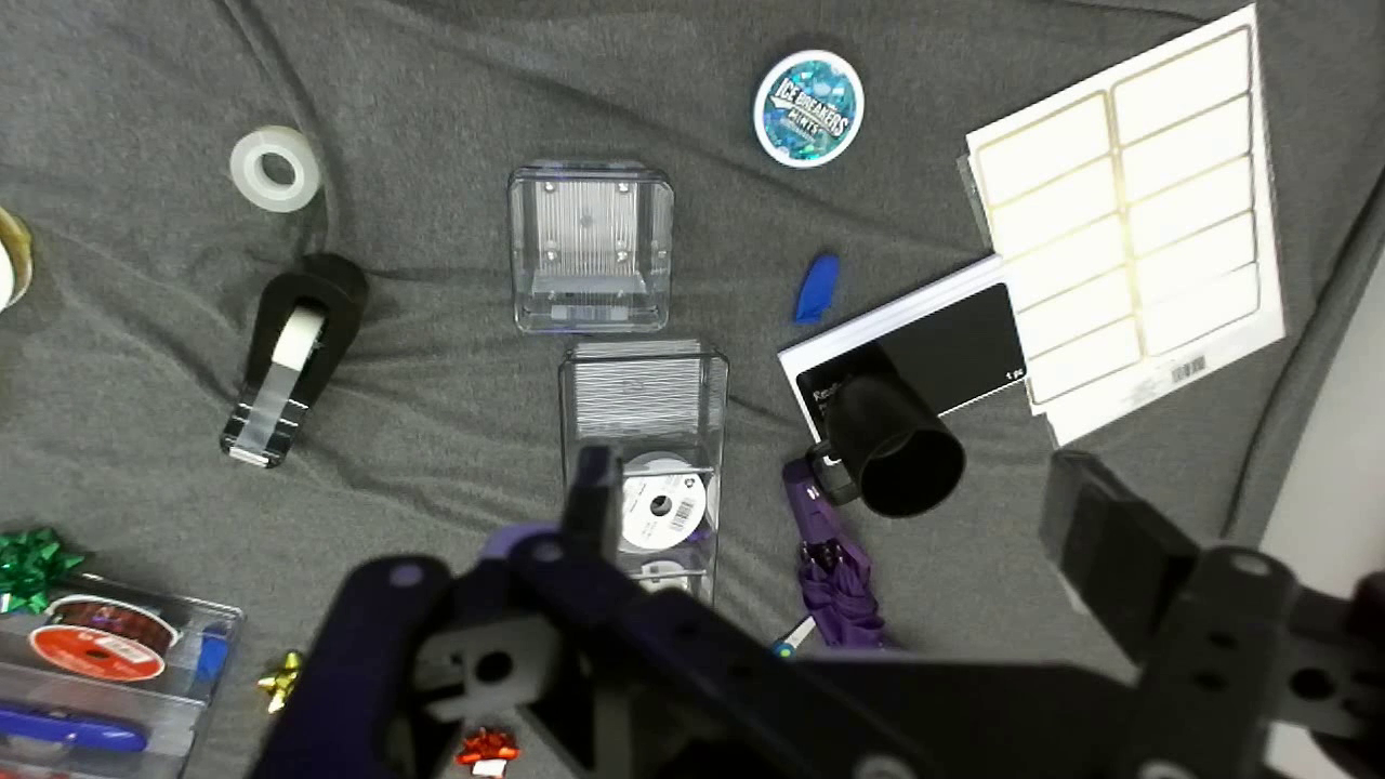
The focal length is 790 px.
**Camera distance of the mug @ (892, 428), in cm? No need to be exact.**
59 centimeters

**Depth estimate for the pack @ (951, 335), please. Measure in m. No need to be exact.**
0.68 meters

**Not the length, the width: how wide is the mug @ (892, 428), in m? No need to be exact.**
0.08 meters

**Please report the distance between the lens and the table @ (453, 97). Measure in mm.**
538 millimeters

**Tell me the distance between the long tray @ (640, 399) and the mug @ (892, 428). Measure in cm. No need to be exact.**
21 centimeters

